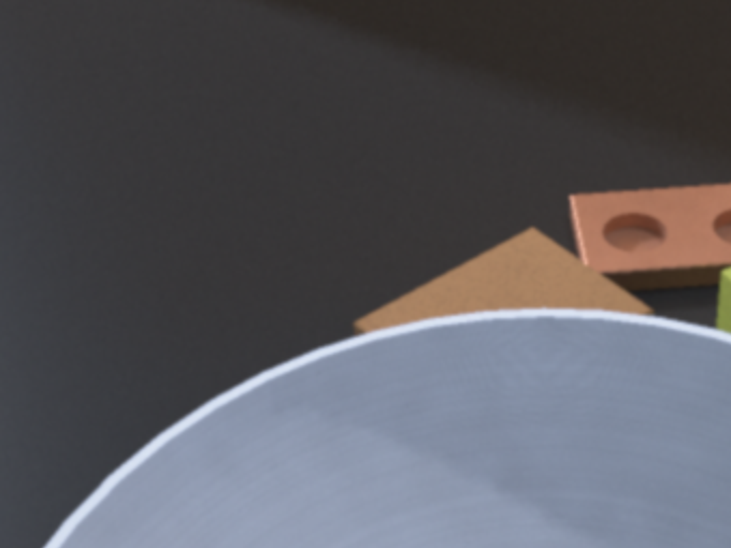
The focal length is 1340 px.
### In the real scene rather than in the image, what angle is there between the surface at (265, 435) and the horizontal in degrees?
Roughly 72°

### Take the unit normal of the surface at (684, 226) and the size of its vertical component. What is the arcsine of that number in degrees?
Roughly 90°

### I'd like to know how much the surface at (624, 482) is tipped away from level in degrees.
Roughly 53°

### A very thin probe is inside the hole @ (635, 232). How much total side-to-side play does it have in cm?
Roughly 2.4 cm

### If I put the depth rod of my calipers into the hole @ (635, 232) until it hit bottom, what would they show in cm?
Roughly 0.6 cm

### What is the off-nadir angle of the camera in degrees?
Roughly 51°

